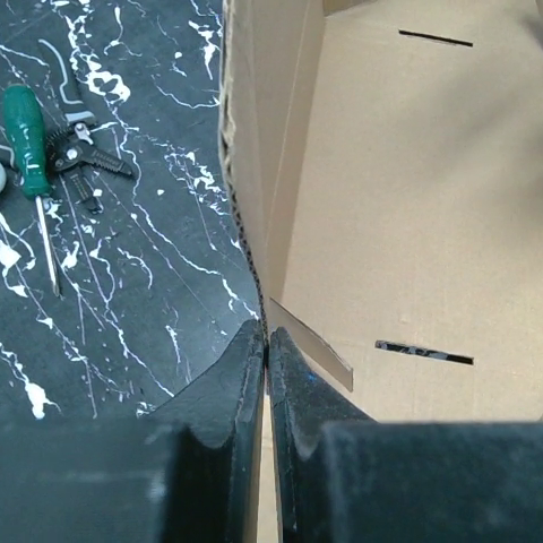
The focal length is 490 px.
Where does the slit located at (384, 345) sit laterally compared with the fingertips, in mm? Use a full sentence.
Measured left/right from the fingertips, the slit located at (384, 345) sits 71 mm to the right.
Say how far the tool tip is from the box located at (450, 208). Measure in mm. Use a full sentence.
The box located at (450, 208) lies roughly 230 mm from the fingertips.
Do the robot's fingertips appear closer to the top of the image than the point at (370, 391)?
Yes.
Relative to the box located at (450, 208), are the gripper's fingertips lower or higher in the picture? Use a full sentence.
In the picture, the gripper's fingertips appear lower than the box located at (450, 208).
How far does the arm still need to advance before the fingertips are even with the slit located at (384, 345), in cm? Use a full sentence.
Measured along the approach axis, the fingertips are short of the slit located at (384, 345) by 8.0 cm.
